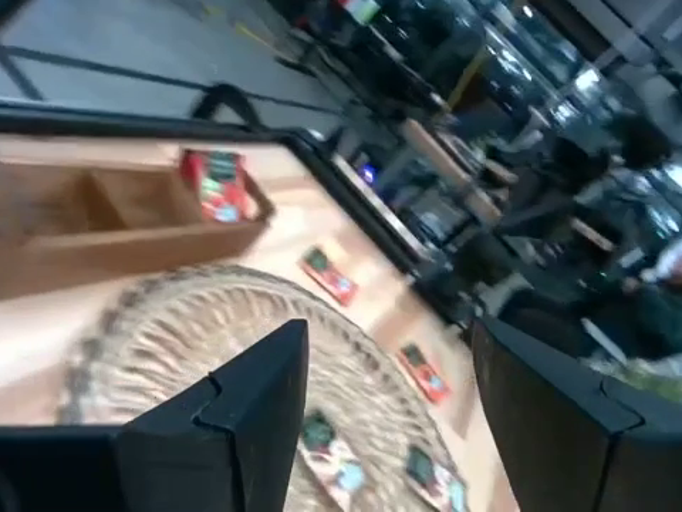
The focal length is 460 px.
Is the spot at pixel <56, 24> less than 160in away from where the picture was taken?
yep

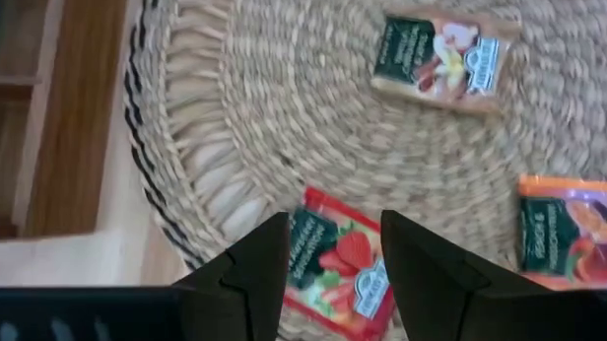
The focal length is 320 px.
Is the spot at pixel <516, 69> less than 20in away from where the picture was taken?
yep

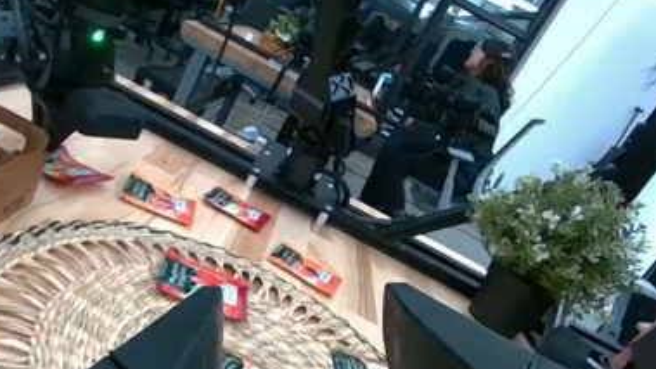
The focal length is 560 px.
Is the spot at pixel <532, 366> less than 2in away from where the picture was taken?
nope

